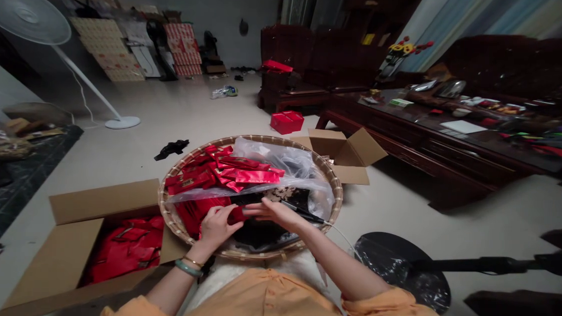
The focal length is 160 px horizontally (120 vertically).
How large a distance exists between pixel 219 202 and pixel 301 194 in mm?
313

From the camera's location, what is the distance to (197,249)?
321 millimetres

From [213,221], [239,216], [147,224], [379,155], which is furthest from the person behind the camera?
[379,155]

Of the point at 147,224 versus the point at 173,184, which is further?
the point at 147,224

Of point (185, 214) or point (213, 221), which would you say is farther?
point (185, 214)

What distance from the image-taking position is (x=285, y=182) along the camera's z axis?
51.9 centimetres

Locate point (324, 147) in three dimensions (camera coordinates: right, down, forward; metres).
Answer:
(0.404, -0.130, 1.565)

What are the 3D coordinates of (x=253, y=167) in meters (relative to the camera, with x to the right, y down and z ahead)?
(-0.097, 0.045, 0.547)

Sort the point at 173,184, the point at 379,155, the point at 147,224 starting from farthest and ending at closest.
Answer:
the point at 379,155, the point at 147,224, the point at 173,184

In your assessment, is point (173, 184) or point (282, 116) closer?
point (173, 184)

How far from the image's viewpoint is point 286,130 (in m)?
1.774

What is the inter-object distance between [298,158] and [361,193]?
2.826ft

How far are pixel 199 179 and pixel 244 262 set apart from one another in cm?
37.3

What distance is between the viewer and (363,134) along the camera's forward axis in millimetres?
1139

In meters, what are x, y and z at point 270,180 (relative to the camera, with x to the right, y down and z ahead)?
(-0.037, 0.099, 0.521)

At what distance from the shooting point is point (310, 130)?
129.7cm

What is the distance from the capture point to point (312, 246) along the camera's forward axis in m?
0.323

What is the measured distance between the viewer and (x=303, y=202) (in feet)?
1.948

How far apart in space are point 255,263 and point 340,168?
774 millimetres

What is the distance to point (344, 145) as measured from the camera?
4.190ft

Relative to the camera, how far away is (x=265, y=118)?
2.062 meters

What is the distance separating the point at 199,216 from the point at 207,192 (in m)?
0.100

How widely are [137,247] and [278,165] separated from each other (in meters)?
0.726
